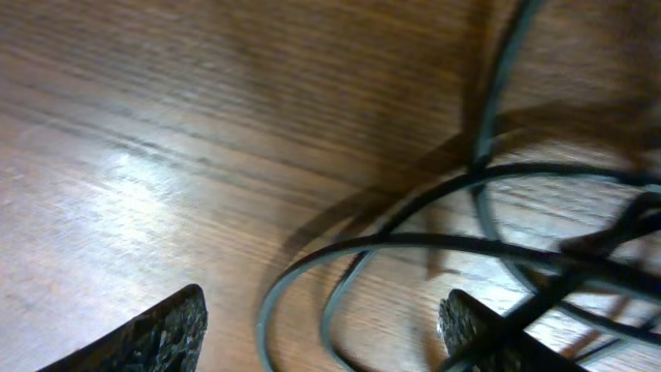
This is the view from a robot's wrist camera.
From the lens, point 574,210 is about 0.086 m away.
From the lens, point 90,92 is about 0.097 m away.
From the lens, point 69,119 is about 0.102 m away.
